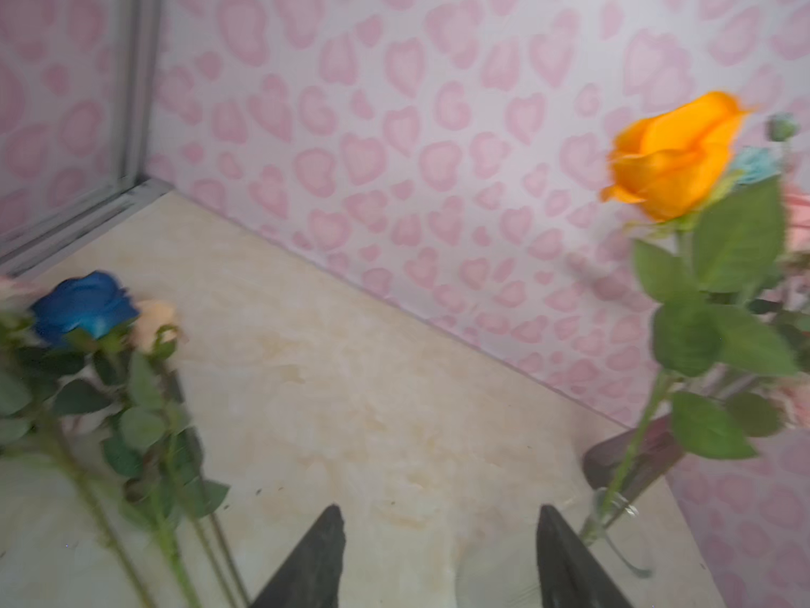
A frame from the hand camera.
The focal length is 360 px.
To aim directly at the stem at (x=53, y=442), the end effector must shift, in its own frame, down.
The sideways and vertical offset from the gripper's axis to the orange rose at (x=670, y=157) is 120 millimeters to the right and 76 millimeters up.
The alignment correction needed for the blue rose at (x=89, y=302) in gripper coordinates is 277 millimeters to the left and 29 millimeters down.
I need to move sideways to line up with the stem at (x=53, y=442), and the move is 282 millimeters to the left.
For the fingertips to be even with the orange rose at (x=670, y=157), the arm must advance 133 millimeters.
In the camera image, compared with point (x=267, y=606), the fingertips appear higher.
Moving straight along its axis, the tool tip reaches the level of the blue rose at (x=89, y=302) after 208 millimeters.
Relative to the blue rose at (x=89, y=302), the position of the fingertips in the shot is lower.
